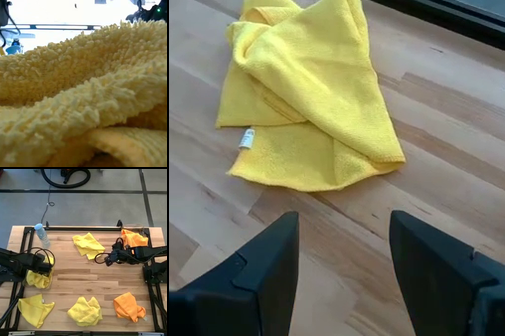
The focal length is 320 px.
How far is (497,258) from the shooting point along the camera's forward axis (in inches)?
10.30

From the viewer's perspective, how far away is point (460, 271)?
0.219ft

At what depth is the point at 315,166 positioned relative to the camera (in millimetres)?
292

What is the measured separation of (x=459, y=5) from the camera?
345mm

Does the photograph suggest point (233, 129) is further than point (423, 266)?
Yes

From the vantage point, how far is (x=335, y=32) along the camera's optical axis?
1.008 feet

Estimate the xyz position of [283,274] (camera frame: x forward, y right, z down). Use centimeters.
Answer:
(7.7, -1.3, 2.6)

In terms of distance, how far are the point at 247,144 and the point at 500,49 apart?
273mm

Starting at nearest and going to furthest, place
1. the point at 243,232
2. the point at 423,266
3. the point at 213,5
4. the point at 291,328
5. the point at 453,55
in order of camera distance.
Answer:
the point at 423,266 < the point at 291,328 < the point at 243,232 < the point at 453,55 < the point at 213,5

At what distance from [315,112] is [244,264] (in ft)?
0.756

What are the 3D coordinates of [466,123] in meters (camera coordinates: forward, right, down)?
(0.308, 0.120, -0.041)

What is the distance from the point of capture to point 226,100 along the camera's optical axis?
0.325 m

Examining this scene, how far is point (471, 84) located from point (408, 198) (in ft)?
0.443

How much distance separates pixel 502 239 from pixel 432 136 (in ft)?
0.342

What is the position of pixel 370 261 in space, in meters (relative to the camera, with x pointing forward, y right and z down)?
(0.264, 0.027, 0.076)

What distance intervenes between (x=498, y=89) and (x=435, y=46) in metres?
0.078

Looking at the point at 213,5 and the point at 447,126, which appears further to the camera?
the point at 213,5

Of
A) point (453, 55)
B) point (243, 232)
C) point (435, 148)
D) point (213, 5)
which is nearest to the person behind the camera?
point (243, 232)

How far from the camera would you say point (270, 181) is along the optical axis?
0.280 metres

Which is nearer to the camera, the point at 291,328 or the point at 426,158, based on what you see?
the point at 291,328

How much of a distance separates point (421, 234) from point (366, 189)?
0.202 m

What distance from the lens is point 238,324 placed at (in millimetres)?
47

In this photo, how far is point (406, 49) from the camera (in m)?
0.345
